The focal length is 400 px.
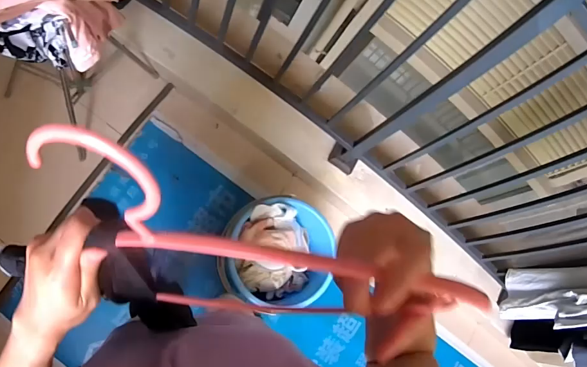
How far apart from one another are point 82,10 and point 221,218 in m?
0.886

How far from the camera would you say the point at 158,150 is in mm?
1369

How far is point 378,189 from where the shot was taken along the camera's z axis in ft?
4.844

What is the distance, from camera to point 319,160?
1486mm

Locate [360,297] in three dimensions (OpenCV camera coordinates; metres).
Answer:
(0.041, 0.067, 0.226)

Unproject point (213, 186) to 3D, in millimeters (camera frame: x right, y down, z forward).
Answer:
(-286, 12, 1410)

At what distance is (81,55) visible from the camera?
69.3 centimetres

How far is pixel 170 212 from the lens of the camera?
133.8 centimetres

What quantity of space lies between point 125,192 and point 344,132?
0.853 meters

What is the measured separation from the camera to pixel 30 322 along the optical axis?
245mm

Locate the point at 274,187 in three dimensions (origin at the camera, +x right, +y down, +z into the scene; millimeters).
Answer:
(-71, 15, 1487)

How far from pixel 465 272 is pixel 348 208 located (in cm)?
59.1

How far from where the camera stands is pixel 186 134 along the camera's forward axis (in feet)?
4.616

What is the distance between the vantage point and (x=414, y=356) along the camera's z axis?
37.6 centimetres

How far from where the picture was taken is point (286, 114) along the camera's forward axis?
4.554ft
